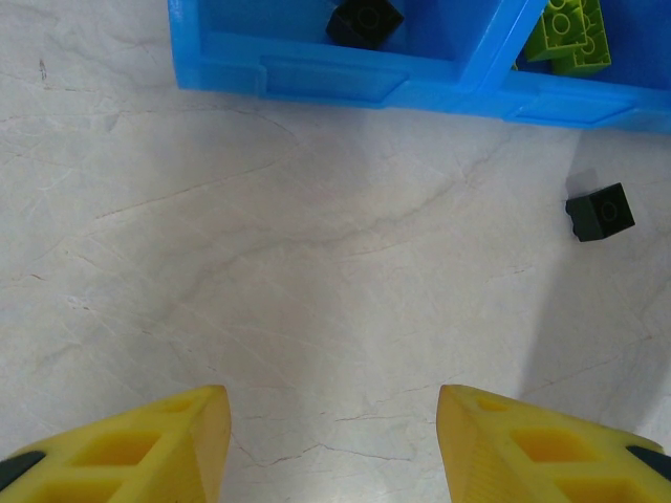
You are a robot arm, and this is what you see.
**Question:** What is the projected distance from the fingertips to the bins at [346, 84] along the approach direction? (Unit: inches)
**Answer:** The bins at [346, 84] is 6.5 inches ahead.

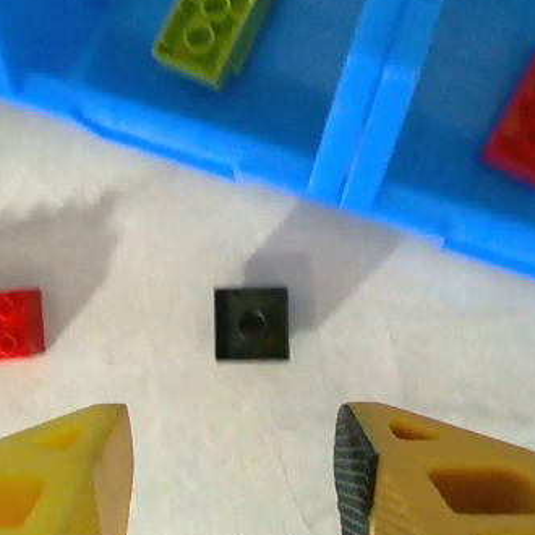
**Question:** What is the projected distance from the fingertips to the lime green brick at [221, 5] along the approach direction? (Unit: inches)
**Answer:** The lime green brick at [221, 5] is 8.8 inches ahead.

